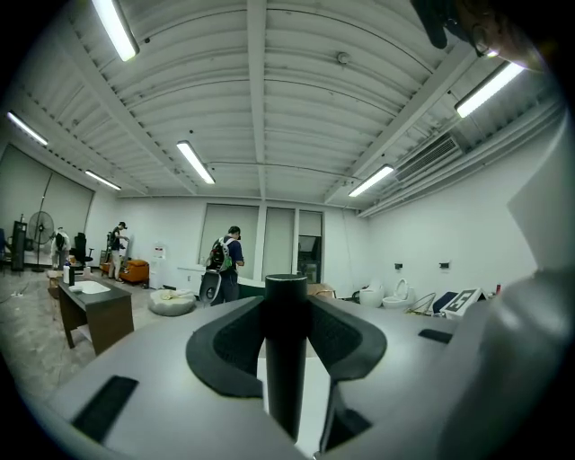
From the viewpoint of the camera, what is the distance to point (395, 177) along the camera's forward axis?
6.608 feet

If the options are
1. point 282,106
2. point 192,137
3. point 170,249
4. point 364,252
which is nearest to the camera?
point 282,106

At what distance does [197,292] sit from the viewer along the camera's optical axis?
2.651 meters

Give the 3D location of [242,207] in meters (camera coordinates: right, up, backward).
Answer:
(-1.205, 0.681, -3.777)

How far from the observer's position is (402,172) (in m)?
1.831

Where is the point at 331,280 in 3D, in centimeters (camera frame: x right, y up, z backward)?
(134.3, -137.9, -353.0)

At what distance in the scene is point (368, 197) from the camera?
3.294 meters

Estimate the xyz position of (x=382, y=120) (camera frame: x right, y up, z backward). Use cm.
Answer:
(125.7, 141.8, -120.6)

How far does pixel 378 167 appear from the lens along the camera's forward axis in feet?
6.912

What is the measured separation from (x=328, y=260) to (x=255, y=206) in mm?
2579

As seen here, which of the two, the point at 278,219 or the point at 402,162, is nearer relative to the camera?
the point at 402,162

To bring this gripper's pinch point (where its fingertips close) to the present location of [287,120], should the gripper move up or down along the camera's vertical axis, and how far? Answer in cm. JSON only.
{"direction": "up", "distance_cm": 150.4}

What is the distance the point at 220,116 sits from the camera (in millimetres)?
1362

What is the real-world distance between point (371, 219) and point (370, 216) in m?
0.130

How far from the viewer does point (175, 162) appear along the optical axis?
7.141 ft

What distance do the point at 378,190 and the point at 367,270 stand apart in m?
2.396

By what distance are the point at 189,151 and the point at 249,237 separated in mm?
2530

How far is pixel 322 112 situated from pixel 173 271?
469.3 cm

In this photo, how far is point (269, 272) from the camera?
356.7 cm

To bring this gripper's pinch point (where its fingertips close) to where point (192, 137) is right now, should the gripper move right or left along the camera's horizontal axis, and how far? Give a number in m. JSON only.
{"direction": "left", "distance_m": 1.447}

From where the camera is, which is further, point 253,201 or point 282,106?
point 253,201

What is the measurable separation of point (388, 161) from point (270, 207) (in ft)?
9.815

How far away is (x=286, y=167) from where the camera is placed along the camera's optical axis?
87.41 inches

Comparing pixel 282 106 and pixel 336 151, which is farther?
pixel 336 151

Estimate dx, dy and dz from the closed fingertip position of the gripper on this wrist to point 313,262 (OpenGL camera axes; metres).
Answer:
(0.832, -0.848, -3.666)

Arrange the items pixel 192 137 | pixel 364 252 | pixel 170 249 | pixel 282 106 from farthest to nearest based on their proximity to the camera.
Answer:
pixel 364 252 > pixel 170 249 > pixel 192 137 > pixel 282 106

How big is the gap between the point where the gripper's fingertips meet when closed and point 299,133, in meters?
2.149
